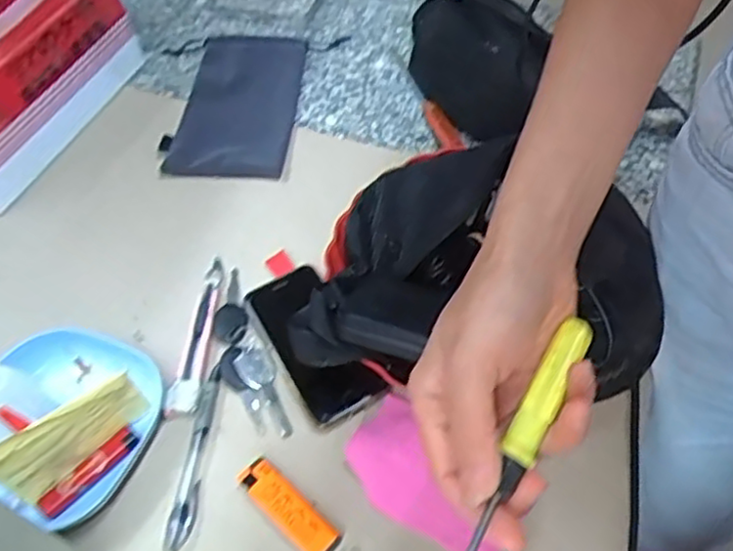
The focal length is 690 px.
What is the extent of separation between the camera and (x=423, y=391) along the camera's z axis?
0.322m

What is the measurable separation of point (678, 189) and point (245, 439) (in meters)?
0.352

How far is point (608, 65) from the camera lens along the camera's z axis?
344 mm

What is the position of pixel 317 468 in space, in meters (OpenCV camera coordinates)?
(-0.035, 0.137, 0.502)

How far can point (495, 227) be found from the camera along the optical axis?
0.323m

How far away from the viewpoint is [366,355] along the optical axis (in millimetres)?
488

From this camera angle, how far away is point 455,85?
67.7 cm

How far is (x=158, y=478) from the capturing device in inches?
19.74

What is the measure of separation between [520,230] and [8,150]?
0.548 metres

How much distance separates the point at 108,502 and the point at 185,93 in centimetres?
44.4

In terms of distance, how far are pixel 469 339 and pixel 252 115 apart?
49.8 centimetres

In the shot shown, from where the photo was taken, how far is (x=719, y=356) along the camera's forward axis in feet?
1.568

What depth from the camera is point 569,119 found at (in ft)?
1.112

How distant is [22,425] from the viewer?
1.501 feet

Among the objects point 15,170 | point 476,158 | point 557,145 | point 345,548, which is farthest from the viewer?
point 15,170

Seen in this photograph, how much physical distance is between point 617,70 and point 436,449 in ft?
0.685

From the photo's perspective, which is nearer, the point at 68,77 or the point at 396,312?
the point at 396,312

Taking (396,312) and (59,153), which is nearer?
(396,312)

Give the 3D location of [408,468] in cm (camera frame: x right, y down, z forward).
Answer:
(2.9, 13.2, 48.0)

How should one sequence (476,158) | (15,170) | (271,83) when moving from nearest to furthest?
(476,158)
(15,170)
(271,83)

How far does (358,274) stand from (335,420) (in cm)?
11.0

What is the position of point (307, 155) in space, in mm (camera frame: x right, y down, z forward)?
(-59, -120, 691)
